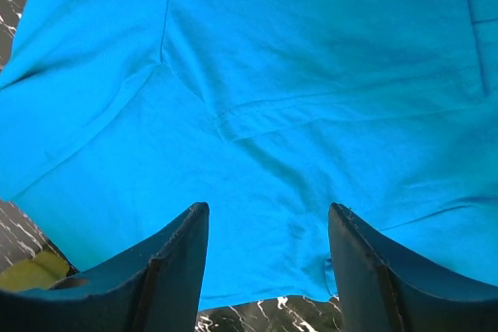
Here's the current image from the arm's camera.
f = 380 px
(1) How far is the blue cloth at pixel (266, 72) from where the fingertips are (inches)?
Solution: 4.3 inches
